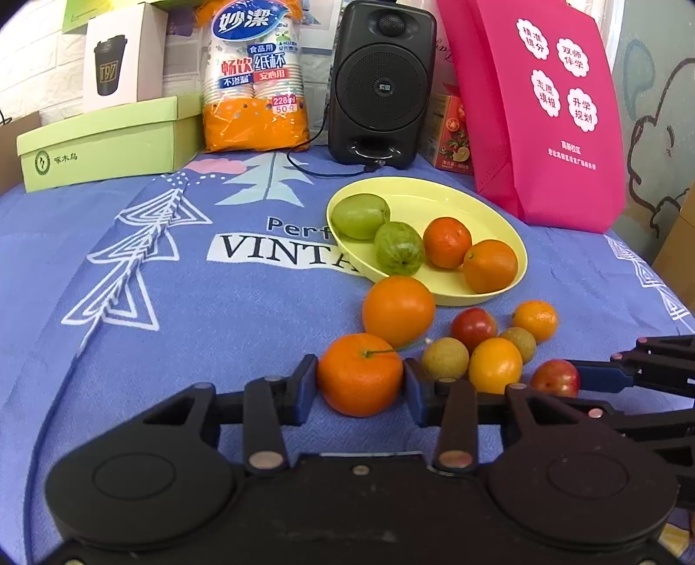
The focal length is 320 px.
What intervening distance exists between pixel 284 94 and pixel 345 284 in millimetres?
303

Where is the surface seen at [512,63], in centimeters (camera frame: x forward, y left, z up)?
(30.4, -19.4, 28.3)

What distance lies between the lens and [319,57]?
16.15 inches

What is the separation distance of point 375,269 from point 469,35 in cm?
35.8

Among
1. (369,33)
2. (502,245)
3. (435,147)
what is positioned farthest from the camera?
(435,147)

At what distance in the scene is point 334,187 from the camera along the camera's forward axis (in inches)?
13.63

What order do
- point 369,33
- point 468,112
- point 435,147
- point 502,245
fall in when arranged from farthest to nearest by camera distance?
1. point 435,147
2. point 468,112
3. point 369,33
4. point 502,245

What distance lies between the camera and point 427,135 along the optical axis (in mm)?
453

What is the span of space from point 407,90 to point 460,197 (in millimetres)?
156

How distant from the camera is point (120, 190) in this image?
11.03 inches

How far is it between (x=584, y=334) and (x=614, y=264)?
0.204 metres

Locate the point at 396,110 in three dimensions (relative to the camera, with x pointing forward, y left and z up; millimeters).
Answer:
(365, -47, 222)

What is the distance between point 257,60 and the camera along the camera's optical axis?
0.334 meters

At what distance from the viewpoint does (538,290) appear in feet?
0.846

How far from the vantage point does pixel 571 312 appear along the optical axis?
0.795 ft

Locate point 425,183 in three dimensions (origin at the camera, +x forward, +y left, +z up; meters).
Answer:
(0.345, -0.074, 0.116)

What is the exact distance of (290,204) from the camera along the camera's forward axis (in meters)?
0.299

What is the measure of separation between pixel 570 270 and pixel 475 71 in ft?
0.885

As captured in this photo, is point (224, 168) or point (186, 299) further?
point (224, 168)

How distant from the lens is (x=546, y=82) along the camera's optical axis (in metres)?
0.332

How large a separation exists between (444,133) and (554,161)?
0.158 meters

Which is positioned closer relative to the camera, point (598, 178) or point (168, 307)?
point (168, 307)
